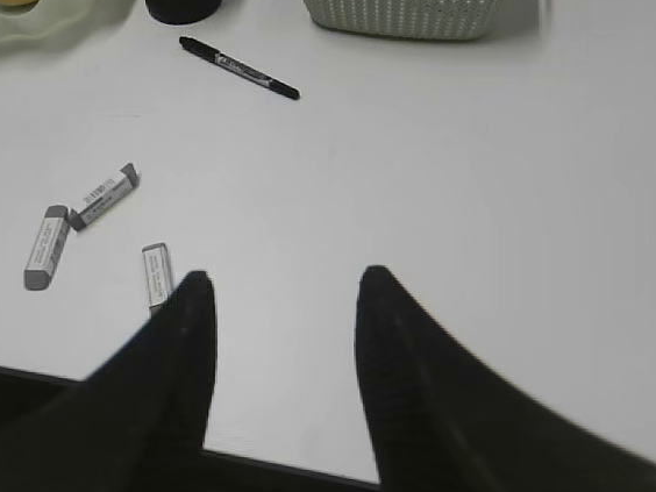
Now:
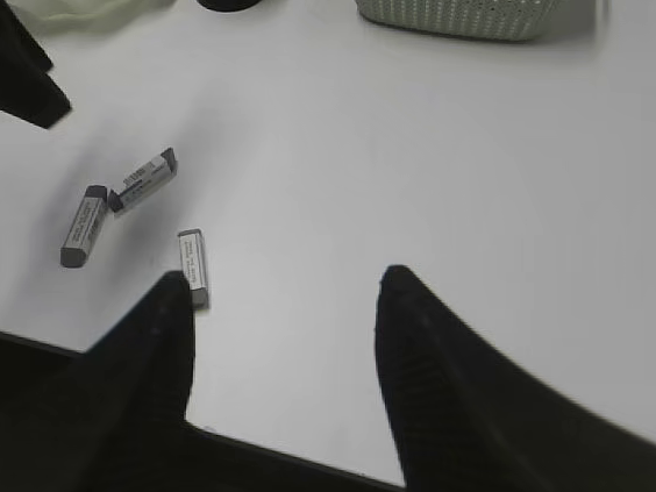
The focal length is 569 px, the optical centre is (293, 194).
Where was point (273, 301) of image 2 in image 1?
[242, 309]
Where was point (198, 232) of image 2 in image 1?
[163, 245]
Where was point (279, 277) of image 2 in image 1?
[247, 285]
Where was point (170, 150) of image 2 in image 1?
[130, 165]
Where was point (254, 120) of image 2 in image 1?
[213, 130]
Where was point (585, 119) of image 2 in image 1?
[534, 112]
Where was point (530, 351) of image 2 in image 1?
[495, 340]
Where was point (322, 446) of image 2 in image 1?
[298, 449]
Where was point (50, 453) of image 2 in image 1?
on the gripper
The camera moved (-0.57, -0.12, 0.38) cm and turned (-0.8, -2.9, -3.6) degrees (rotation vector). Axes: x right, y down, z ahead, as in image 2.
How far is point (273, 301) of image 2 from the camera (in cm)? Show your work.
In image 1: (242, 309)
Lens distortion: small
With the camera's turn undone = (242, 309) rotated by (0.8, 2.9, 3.6) degrees = (264, 298)
Shift in x = 264 − 273 = -9 px, too small to triangulate
Depth by eye ≈ 36.8 cm
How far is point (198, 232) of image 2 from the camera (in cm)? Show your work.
In image 1: (163, 245)
Lens distortion: small
With the camera's turn undone = (163, 245) rotated by (0.8, 2.9, 3.6) degrees = (190, 229)
Shift in x = 190 − 198 = -8 px, too small to triangulate
Depth by eye ≈ 39.5 cm
